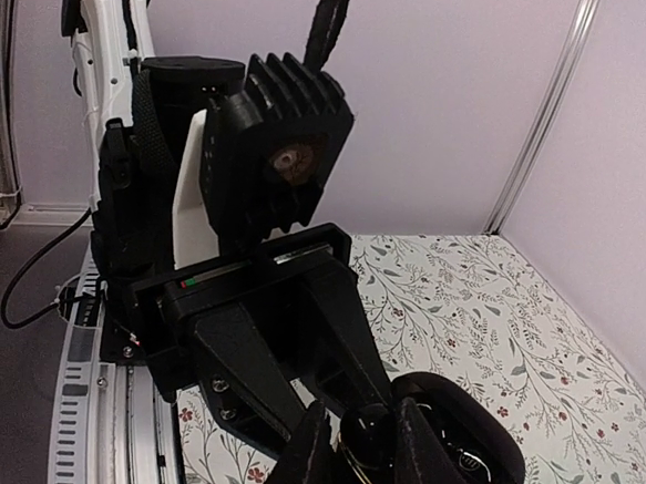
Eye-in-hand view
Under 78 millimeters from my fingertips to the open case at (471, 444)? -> yep
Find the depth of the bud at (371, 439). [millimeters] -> 93 millimeters
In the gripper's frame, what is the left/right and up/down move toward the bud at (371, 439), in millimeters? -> right by 3 millimeters, down by 8 millimeters
